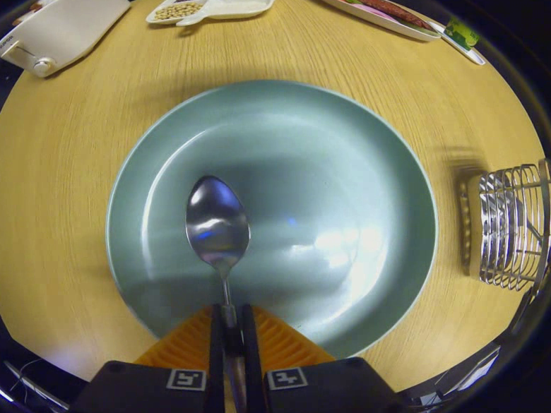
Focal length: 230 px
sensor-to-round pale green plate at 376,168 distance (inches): 5.7
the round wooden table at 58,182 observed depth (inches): 5.8
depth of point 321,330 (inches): 5.5
